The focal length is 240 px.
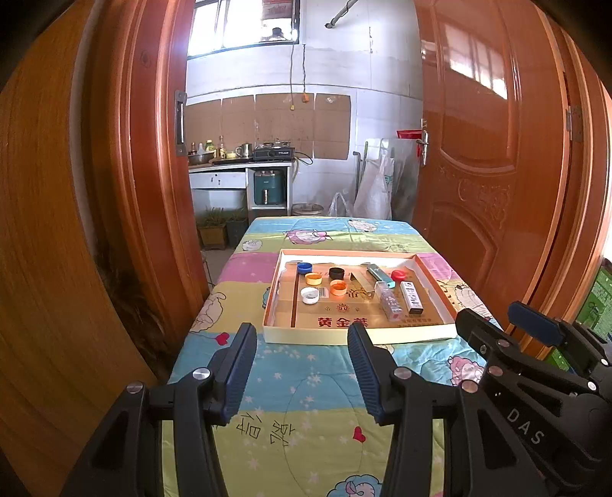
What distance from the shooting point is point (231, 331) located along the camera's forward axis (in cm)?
32.9

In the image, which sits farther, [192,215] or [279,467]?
[192,215]

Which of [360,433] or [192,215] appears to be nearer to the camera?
[360,433]

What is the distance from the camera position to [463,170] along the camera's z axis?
703 mm

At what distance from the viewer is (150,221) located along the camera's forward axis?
242mm

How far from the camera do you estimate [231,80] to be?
166.6 cm

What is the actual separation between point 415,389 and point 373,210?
5.271 feet

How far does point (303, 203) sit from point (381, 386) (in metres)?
2.259

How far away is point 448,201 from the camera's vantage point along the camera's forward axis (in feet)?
2.769

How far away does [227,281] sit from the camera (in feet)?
1.428

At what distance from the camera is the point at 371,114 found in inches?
72.52

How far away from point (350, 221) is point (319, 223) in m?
0.106

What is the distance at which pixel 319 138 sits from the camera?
197.8cm

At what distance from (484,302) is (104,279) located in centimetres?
96.8

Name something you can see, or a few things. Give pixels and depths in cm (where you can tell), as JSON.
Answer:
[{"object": "clear lighter", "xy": [390, 302]}, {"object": "shallow cardboard tray", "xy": [344, 315], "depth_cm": 36.1}, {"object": "stove", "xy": [274, 153], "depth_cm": 158.8}, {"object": "quilted table", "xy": [306, 382], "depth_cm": 26.1}, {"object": "white lighter", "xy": [411, 298], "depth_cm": 37.7}]

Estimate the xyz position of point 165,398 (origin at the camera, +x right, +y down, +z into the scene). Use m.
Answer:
(-0.050, 0.047, 0.065)

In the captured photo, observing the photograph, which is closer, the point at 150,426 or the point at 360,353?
the point at 150,426

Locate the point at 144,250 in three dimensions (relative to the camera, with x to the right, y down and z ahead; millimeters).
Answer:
(-195, -20, 239)
